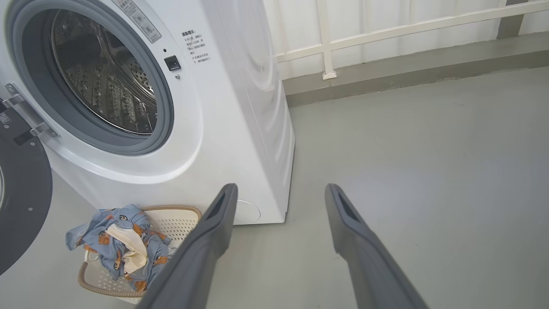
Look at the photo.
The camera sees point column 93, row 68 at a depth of 62.6 centimeters.
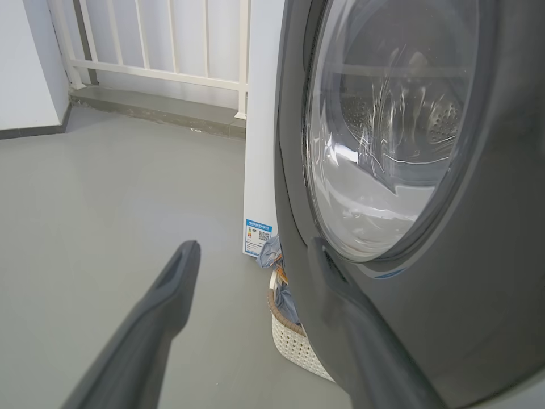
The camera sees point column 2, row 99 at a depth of 112.8 centimeters.
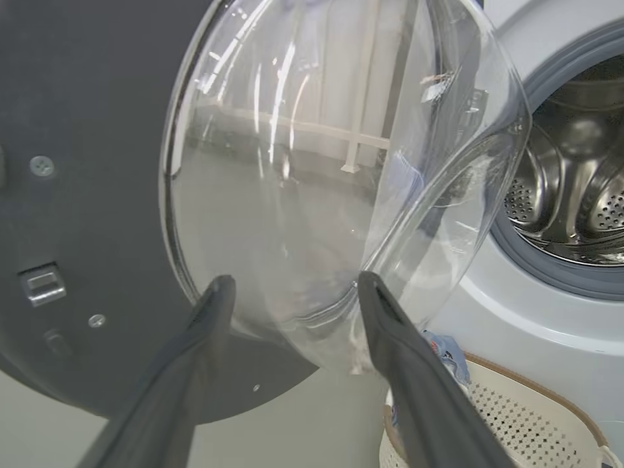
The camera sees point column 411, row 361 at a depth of 7.3 centimeters.
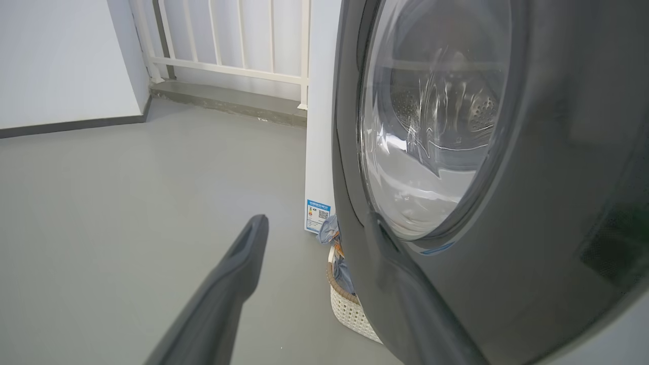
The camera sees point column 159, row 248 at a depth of 64.9 centimeters.
